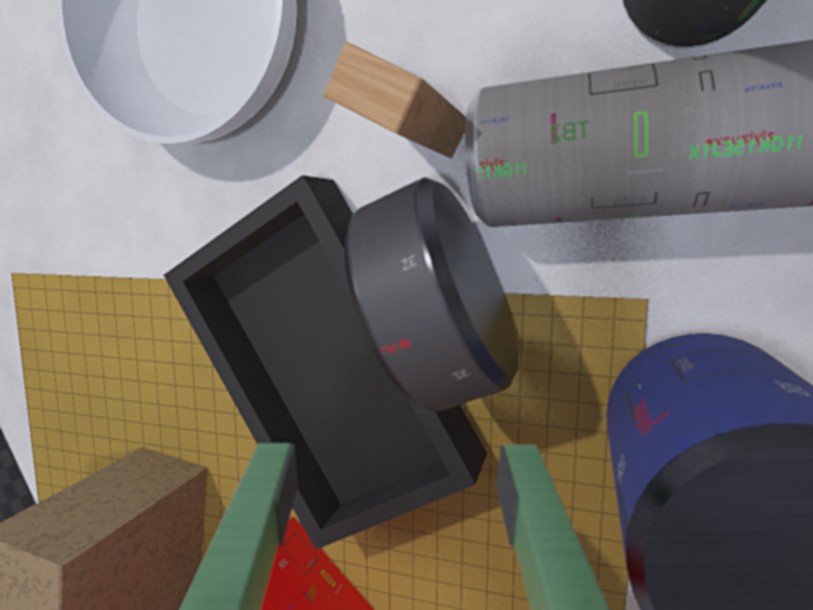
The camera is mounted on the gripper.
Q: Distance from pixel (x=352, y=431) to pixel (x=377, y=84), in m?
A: about 0.167 m
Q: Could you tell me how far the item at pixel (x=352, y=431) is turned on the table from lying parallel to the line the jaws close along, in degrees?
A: about 58°
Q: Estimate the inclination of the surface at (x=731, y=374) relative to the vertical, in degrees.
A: about 0°
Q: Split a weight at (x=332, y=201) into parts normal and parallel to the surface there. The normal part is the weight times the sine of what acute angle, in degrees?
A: about 0°
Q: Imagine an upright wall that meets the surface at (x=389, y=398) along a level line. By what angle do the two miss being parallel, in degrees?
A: about 90°
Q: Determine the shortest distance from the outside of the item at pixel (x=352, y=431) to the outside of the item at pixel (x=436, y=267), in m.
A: about 0.007 m
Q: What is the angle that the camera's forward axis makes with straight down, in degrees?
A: about 20°
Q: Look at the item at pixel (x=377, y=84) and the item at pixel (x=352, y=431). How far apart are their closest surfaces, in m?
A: about 0.038 m
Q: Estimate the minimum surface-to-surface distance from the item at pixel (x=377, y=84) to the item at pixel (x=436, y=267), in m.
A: about 0.011 m
